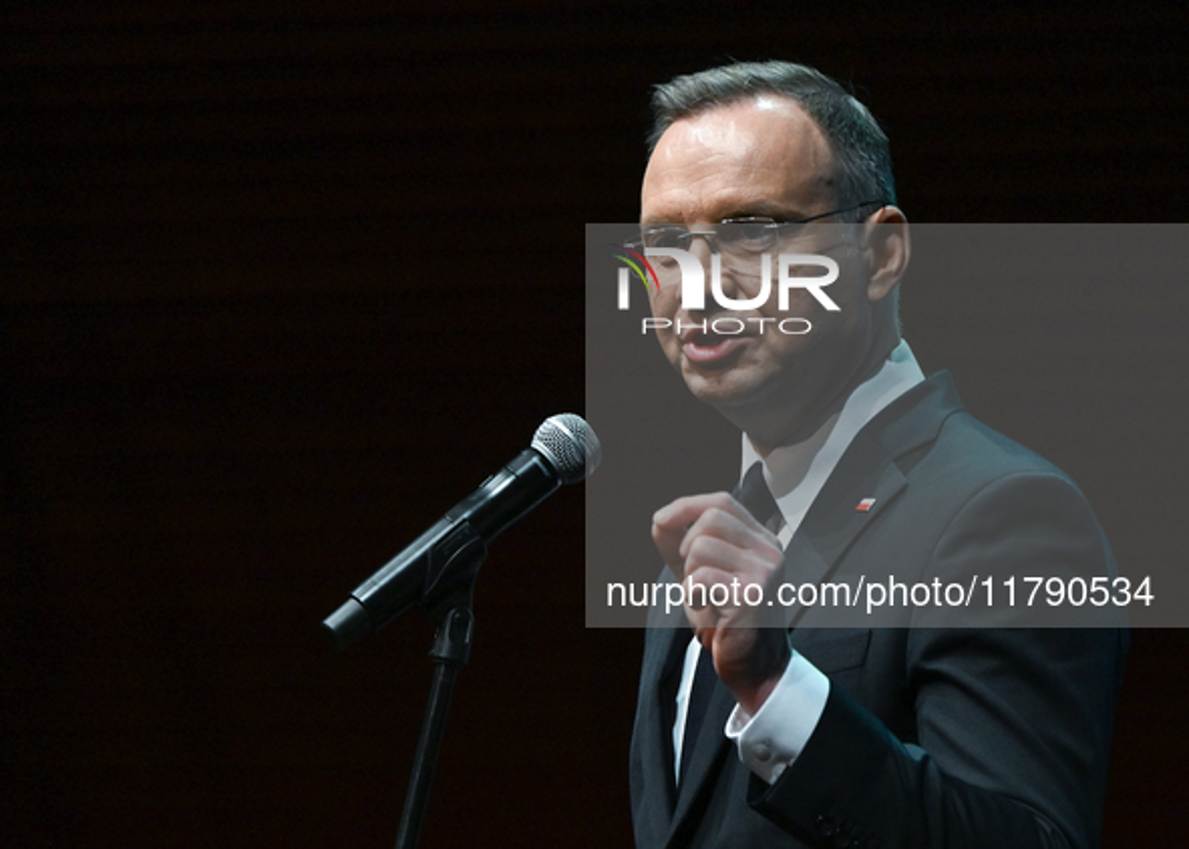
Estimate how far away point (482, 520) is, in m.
6.545
